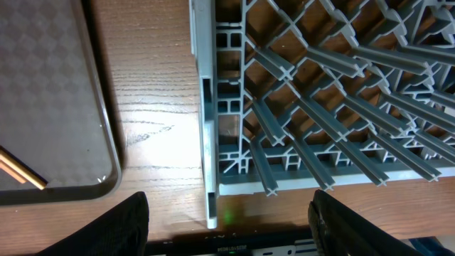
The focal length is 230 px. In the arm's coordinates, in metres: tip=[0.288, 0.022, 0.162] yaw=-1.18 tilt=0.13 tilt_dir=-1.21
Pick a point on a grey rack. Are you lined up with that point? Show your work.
Grey rack: pixel (264, 156)
Spot straight below the gripper: (212, 133)
Gap right in the picture ≈ 0.059 m
Gap up in the picture ≈ -0.060 m
Picture right, in the arm's axes = (cos(yaw), sin(yaw)) = (cos(-1.18), sin(-1.18)) = (0.381, -0.925)
Picture up, in the arm's axes = (-sin(yaw), cos(yaw)) = (0.925, 0.381)
Move = gap right × picture right + gap up × picture up = 0.059 × (0.381, -0.925) + (-0.060) × (0.925, 0.381) = (-0.033, -0.077) m
Goal = tip + move = (0.288, 0.022) + (-0.033, -0.077) = (0.255, -0.055) m
Distance to move = √((-0.033)² + (-0.077)²) = 0.084 m
Lined up (within 0.02 m)? 0.084 ≥ 0.02, so no
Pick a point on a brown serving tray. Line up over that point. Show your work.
Brown serving tray: pixel (55, 132)
Spot straight below the gripper: (212, 133)
Gap right in the picture ≈ -0.168 m
Gap up in the picture ≈ -0.041 m
Picture right, in the arm's axes = (cos(yaw), sin(yaw)) = (cos(-1.18), sin(-1.18)) = (0.381, -0.925)
Picture up, in the arm's axes = (-sin(yaw), cos(yaw)) = (0.925, 0.381)
Move = gap right × picture right + gap up × picture up = -0.168 × (0.381, -0.925) + (-0.041) × (0.925, 0.381) = (-0.102, 0.140) m
Goal = tip + move = (0.288, 0.022) + (-0.102, 0.140) = (0.186, 0.162) m
Distance to move = √((-0.102)² + 0.140²) = 0.173 m
Lined up before moving (within 0.02 m)? 0.173 ≥ 0.02, so no
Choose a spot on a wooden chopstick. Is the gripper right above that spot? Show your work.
Wooden chopstick: pixel (25, 174)
Spot straight below the gripper: (212, 133)
Gap right in the picture ≈ -0.215 m
Gap up in the picture ≈ -0.092 m
Picture right, in the arm's axes = (cos(yaw), sin(yaw)) = (cos(-1.18), sin(-1.18)) = (0.381, -0.925)
Picture up, in the arm's axes = (-sin(yaw), cos(yaw)) = (0.925, 0.381)
Move = gap right × picture right + gap up × picture up = -0.215 × (0.381, -0.925) + (-0.092) × (0.925, 0.381) = (-0.167, 0.164) m
Goal = tip + move = (0.288, 0.022) + (-0.167, 0.164) = (0.121, 0.186) m
Distance to move = √((-0.167)² + 0.164²) = 0.234 m
Lined up (within 0.02 m)? 0.234 ≥ 0.02, so no
